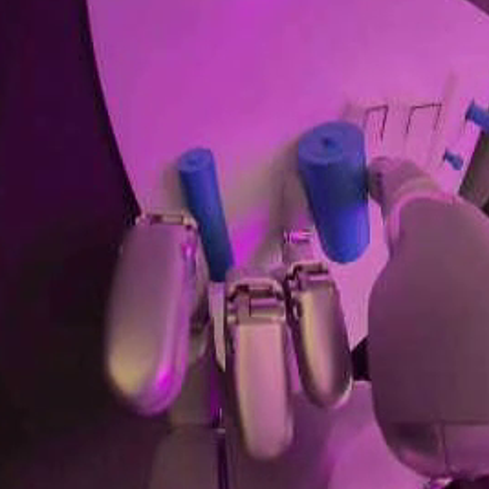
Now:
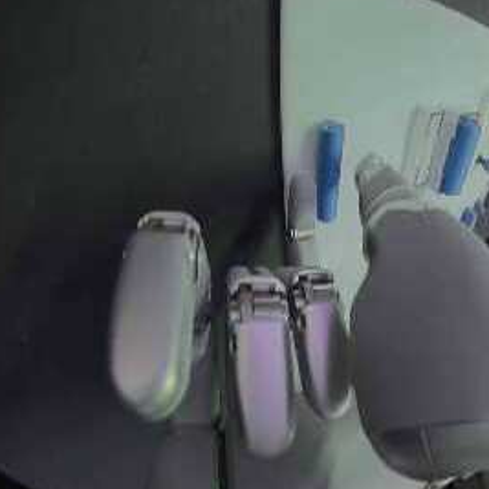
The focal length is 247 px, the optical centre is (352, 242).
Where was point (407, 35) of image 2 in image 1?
[321, 0]
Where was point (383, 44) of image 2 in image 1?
[278, 17]
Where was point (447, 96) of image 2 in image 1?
[396, 82]
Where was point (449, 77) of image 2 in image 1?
[398, 57]
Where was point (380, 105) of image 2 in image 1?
[283, 108]
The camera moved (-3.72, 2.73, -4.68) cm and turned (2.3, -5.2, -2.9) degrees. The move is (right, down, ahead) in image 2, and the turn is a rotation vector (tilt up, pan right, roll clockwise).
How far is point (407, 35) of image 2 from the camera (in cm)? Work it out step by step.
Same point in image 1: (321, 0)
Lens distortion: too large to triangulate
Estimated depth ≈ 13.9 cm
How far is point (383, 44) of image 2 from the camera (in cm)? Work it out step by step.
Same point in image 1: (278, 17)
Lens distortion: too large to triangulate
Estimated depth ≈ 13.2 cm
